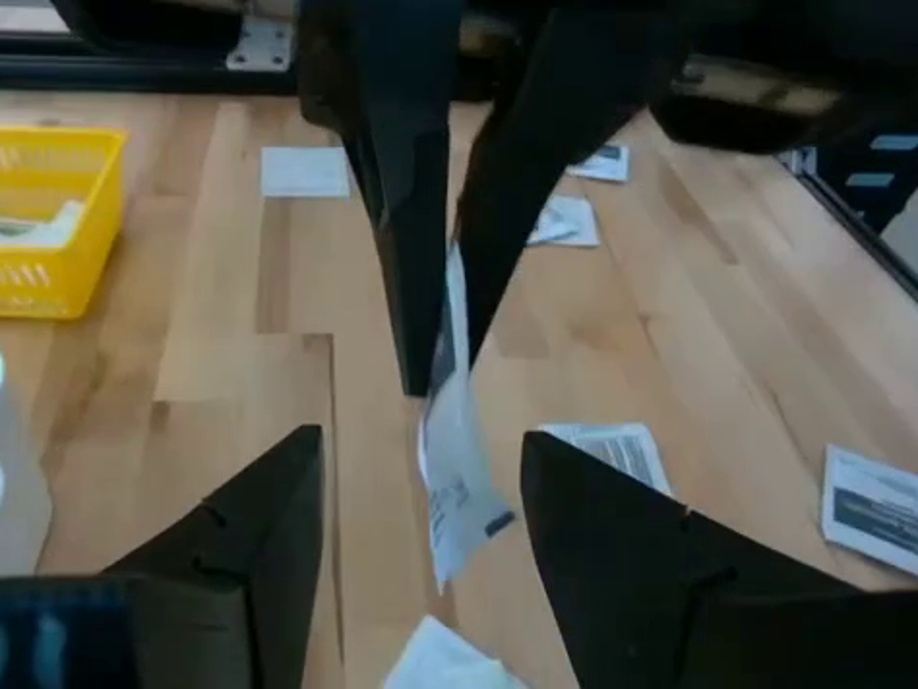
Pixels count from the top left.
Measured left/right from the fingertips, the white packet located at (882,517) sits 21.4 cm right.
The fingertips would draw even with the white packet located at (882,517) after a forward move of 13.6 cm.
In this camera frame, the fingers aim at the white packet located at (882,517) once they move down.
